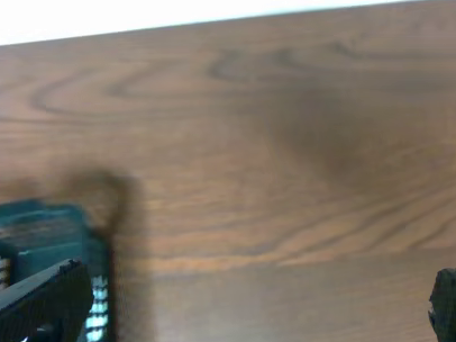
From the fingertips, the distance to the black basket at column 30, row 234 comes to 0.357 m.
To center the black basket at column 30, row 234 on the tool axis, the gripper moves 0.232 m left and 0.150 m down.
